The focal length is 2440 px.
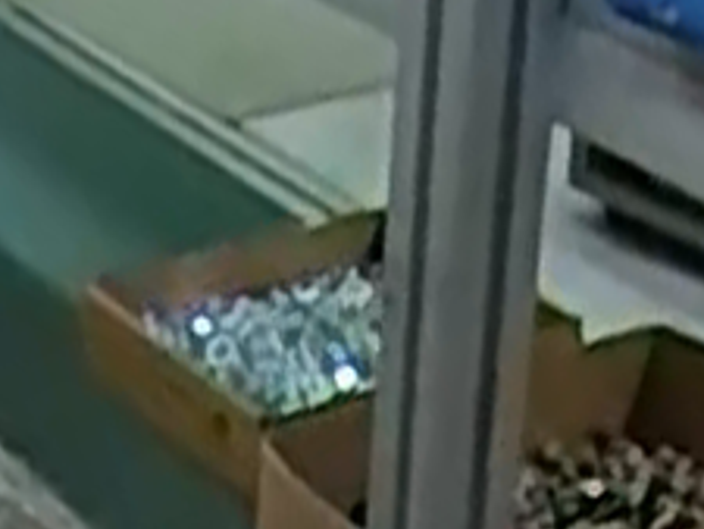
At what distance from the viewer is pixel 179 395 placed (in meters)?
1.305

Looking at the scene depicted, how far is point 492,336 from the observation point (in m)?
0.917

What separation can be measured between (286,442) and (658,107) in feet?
1.349

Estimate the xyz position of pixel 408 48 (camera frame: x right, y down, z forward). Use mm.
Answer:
(20, -77, 871)

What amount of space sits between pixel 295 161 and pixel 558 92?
0.942 meters

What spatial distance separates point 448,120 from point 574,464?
1.504ft

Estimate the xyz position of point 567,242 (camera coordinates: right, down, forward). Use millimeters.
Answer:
(144, -15, 1660)

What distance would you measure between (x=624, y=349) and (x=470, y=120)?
0.488 m

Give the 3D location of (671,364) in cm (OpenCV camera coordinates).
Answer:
(17.2, 5.4, 135.3)

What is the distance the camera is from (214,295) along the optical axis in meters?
1.440

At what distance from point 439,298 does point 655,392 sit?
1.540ft

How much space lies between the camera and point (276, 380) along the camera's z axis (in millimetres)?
1362

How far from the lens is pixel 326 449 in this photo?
3.979 ft

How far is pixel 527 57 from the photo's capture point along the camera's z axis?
2.851 feet

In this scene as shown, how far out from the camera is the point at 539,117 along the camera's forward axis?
2.899 ft

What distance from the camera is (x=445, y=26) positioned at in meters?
0.861

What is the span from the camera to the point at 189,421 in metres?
1.306
